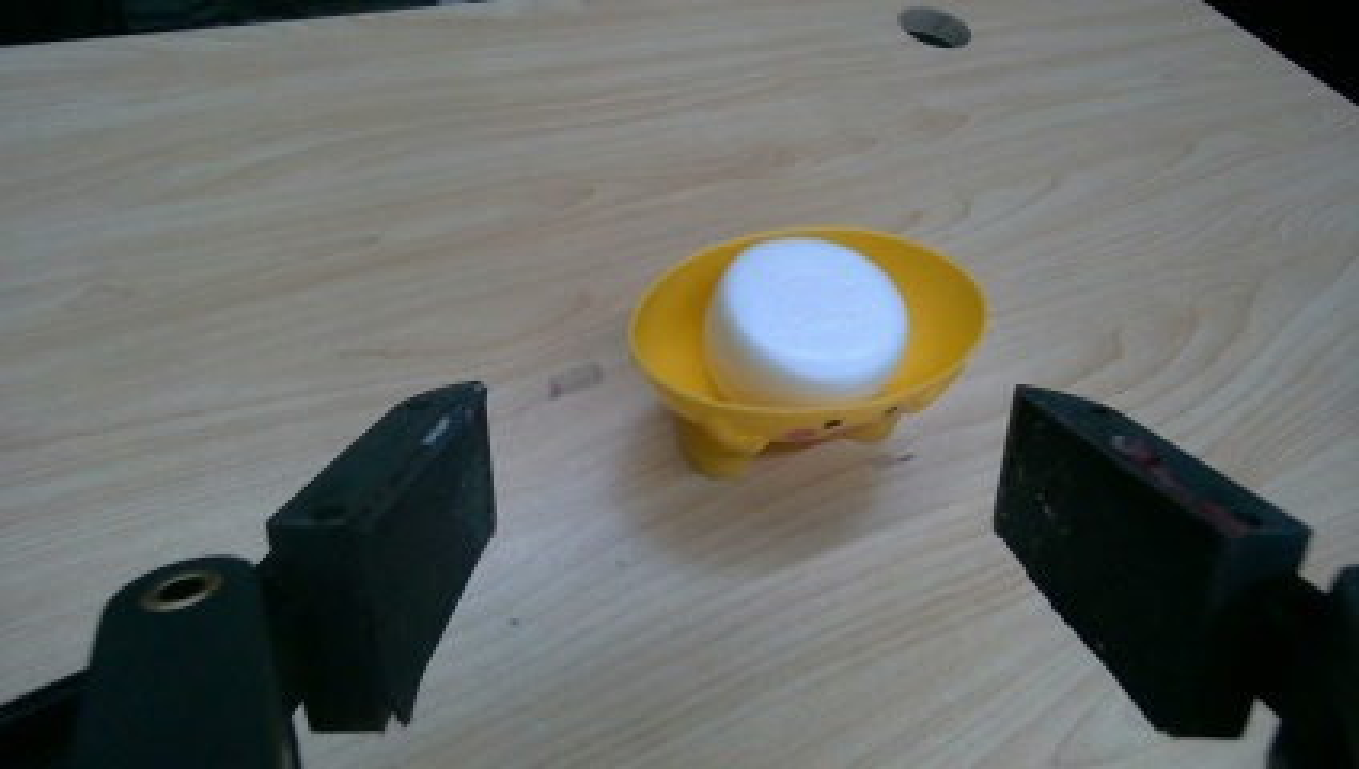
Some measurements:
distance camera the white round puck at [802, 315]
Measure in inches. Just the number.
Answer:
8.6
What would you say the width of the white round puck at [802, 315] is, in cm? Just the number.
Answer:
6.5
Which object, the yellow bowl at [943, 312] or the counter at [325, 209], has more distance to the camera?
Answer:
counter
